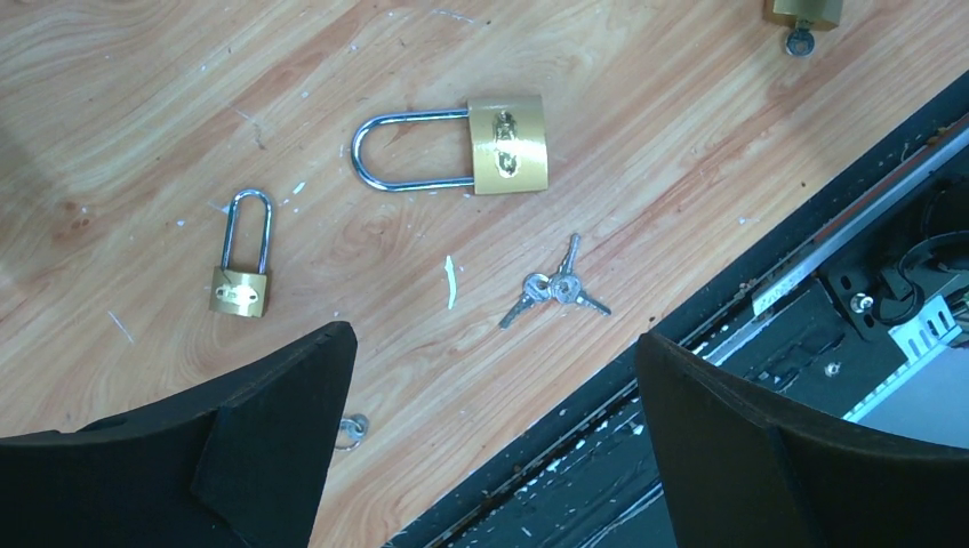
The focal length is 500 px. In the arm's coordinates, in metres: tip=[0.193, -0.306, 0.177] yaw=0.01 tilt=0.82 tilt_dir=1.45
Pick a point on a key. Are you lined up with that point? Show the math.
Key: pixel (536, 293)
Going straight down, the gripper lands at: (456, 291)
Gap right in the image ≈ 0.052 m
Gap up in the image ≈ -0.001 m
Image right, in the arm's axes = (cos(yaw), sin(yaw)) = (cos(0.01), sin(0.01)) = (1.000, 0.010)
Image up, in the arm's axes = (-sin(yaw), cos(yaw)) = (-0.010, 1.000)
Move = gap right · image right + gap up · image up = 0.052 · (1.000, 0.010) + (-0.001) · (-0.010, 1.000) = (0.052, 0.000) m
New position = tip + move = (0.193, -0.306) + (0.052, 0.000) = (0.245, -0.306) m
Length of the move = √(0.052² + 0.000²) = 0.052 m
Lined up (within 0.02 m)? 0.052 ≥ 0.02, so no
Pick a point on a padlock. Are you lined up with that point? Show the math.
Padlock: pixel (240, 288)
Going straight down, the gripper lands at: (456, 291)
Gap right in the image ≈ -0.125 m
Gap up in the image ≈ 0.002 m
Image right, in the arm's axes = (cos(yaw), sin(yaw)) = (cos(0.01), sin(0.01)) = (1.000, 0.010)
Image up, in the arm's axes = (-sin(yaw), cos(yaw)) = (-0.010, 1.000)
Move = gap right · image right + gap up · image up = -0.125 · (1.000, 0.010) + 0.002 · (-0.010, 1.000) = (-0.125, 0.001) m
New position = tip + move = (0.193, -0.306) + (-0.125, 0.001) = (0.068, -0.305) m
Length of the move = √((-0.125)² + 0.001²) = 0.125 m
Lined up (within 0.02 m)? 0.125 ≥ 0.02, so no
